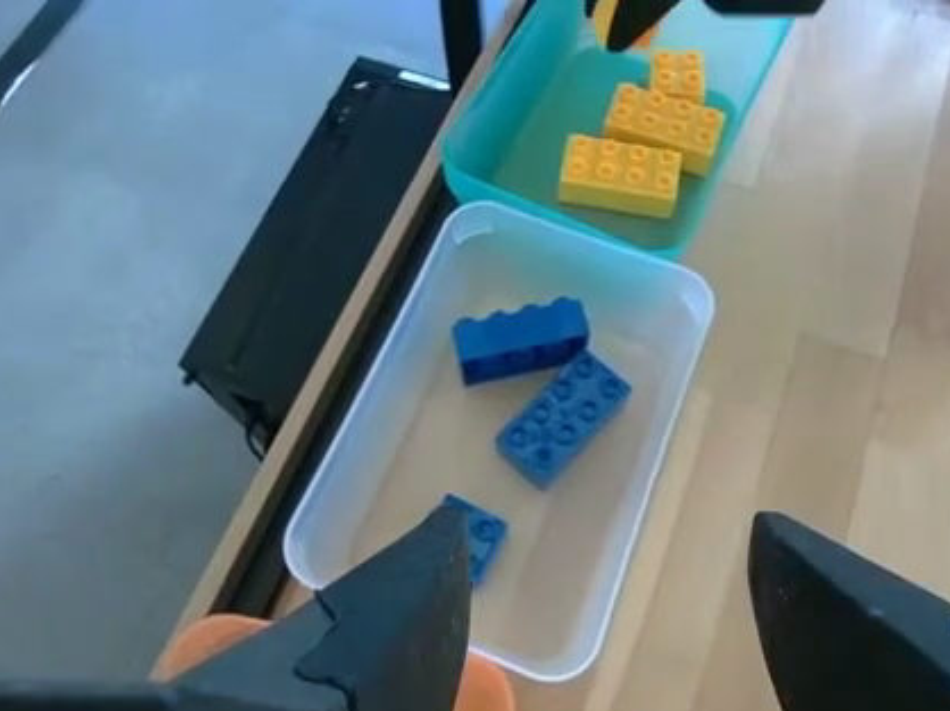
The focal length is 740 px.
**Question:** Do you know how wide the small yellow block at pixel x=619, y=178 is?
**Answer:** 0.04 meters

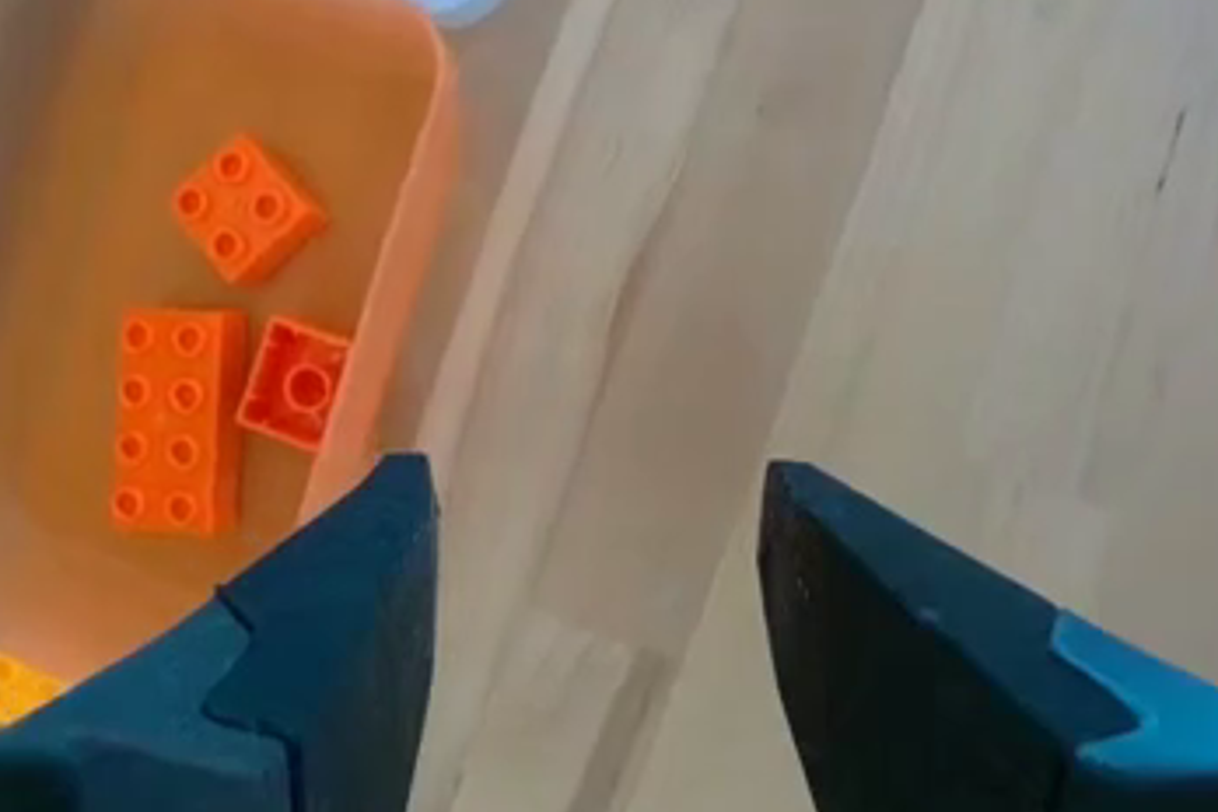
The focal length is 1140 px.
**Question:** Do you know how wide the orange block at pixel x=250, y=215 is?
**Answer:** 0.03 meters

